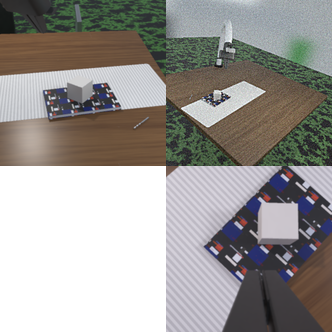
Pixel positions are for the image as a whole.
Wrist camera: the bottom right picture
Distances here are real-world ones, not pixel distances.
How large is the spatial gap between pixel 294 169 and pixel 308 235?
0.354ft

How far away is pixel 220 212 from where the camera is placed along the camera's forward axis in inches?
12.93

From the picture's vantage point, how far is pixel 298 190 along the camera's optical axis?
0.331 meters

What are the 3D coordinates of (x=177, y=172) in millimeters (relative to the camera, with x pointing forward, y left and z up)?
(333, 110, 118)

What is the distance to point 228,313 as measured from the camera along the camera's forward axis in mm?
309

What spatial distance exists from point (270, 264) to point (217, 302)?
0.093 m

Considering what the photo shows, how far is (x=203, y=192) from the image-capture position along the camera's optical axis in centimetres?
33.1

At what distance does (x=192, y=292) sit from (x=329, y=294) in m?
0.198

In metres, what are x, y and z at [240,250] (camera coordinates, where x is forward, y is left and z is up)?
(0.313, 0.012, -0.003)

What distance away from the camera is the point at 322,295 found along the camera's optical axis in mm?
322

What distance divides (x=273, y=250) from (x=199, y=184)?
5.93 inches

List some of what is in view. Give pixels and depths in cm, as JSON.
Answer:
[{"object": "block", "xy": [278, 223], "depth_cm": 27.4}, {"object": "book", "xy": [281, 258], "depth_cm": 31.5}]

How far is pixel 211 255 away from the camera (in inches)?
12.55

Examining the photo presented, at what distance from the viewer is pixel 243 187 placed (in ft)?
1.103

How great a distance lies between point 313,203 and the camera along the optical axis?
12.97 inches
